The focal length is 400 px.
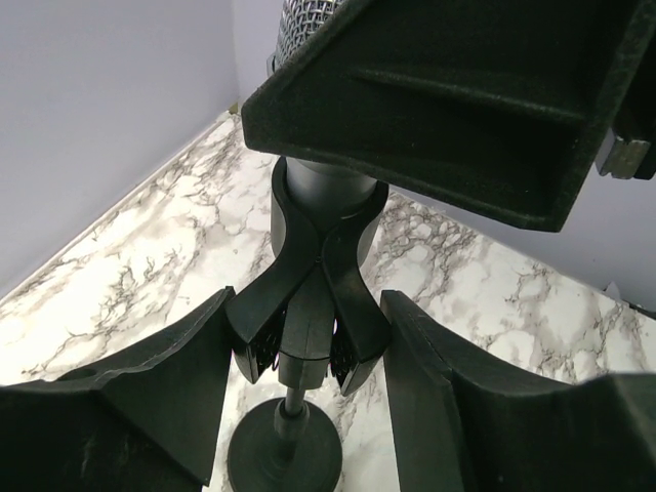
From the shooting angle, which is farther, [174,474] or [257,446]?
[257,446]

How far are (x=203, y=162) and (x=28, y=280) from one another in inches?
10.62

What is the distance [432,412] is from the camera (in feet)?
0.268

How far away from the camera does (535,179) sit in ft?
0.284

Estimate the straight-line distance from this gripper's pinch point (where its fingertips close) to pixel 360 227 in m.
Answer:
0.032

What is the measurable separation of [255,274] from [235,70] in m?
0.362

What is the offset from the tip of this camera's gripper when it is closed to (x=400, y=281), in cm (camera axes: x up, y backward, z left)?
(-2.1, -37.7, -9.7)

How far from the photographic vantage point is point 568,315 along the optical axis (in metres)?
0.531

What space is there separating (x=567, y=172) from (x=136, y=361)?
9.3cm

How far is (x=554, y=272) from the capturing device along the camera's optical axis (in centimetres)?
56.9

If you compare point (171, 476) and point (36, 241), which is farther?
point (36, 241)

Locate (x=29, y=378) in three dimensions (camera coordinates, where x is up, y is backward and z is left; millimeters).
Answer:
(-129, -401, 305)

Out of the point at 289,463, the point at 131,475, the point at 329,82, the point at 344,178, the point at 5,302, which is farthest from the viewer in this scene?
the point at 5,302

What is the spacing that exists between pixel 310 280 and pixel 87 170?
461 millimetres

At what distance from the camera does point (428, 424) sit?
85mm

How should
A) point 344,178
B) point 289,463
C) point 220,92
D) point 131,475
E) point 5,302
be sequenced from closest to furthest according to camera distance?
point 131,475 < point 344,178 < point 289,463 < point 5,302 < point 220,92

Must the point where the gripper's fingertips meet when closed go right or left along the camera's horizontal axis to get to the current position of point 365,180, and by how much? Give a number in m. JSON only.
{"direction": "right", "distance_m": 0.019}

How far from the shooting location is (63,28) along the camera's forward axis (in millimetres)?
379

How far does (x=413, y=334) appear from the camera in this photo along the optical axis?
10.0 centimetres

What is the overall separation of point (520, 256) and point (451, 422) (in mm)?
566

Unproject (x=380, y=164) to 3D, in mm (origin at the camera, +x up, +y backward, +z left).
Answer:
(21, -98, -12)

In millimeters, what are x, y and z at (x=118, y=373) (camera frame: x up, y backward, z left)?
(-23, -75, 40)

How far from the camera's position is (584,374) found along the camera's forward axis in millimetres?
485

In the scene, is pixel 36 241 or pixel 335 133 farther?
pixel 36 241

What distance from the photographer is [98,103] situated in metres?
0.451

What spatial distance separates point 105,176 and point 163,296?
17.8 centimetres

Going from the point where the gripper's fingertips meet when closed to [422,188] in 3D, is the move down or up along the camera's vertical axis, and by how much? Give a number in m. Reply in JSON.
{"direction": "up", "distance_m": 0.033}
